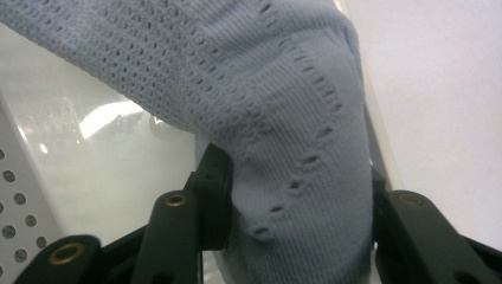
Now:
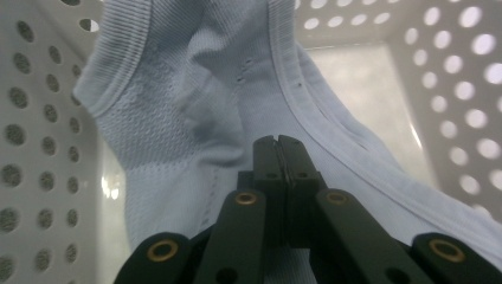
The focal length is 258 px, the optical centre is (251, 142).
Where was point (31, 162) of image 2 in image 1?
out of view
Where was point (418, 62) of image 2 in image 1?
out of view
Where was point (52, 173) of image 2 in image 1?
out of view
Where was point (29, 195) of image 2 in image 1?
out of view
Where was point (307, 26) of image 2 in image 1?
out of view
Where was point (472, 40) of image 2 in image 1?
out of view
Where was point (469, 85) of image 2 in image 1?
out of view
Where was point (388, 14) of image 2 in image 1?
out of view
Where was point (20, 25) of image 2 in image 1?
out of view
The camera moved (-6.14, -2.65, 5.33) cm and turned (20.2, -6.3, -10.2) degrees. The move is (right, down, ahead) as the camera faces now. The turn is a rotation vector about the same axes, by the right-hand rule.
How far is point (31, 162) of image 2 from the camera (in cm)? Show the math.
Same point in image 1: out of view, so can't triangulate
Depth by eye ≈ 9.8 cm
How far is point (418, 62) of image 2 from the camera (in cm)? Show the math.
Same point in image 1: out of view, so can't triangulate
Depth by eye ≈ 15.0 cm
